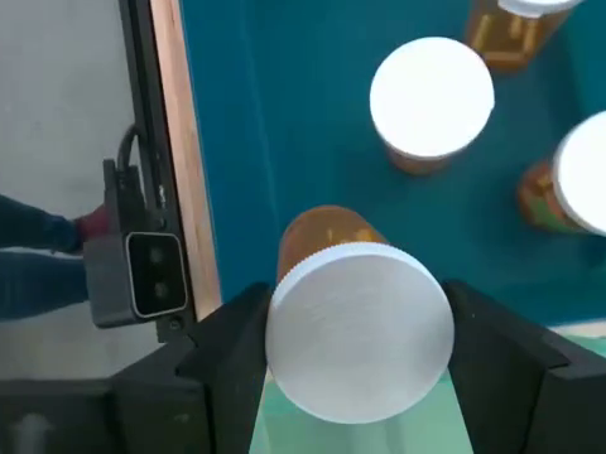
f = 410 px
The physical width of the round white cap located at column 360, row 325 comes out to four centimetres.
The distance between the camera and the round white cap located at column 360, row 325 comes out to nine centimetres.
